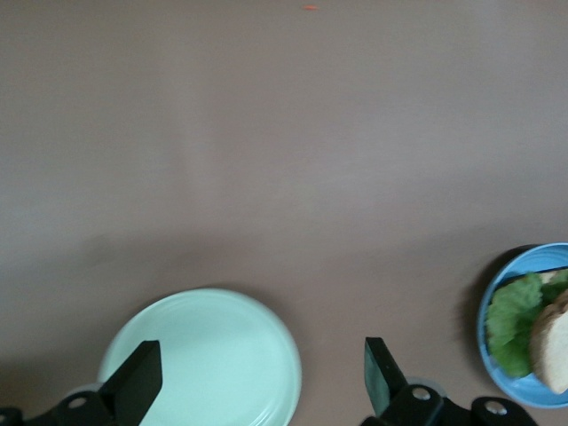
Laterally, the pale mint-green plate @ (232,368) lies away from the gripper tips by 5 centimetres left.
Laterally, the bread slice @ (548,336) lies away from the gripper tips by 28 centimetres right.
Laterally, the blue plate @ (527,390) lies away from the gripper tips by 30 centimetres right.
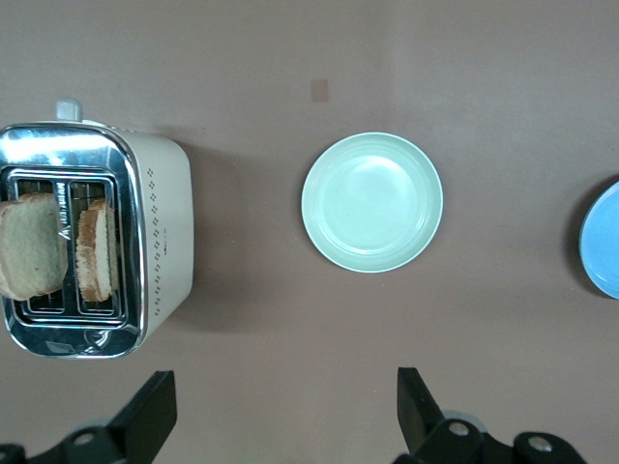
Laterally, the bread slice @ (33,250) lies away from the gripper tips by 27 centimetres left.
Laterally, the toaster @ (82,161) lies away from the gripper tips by 21 centimetres left.
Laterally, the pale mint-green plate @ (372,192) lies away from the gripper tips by 10 centimetres right.
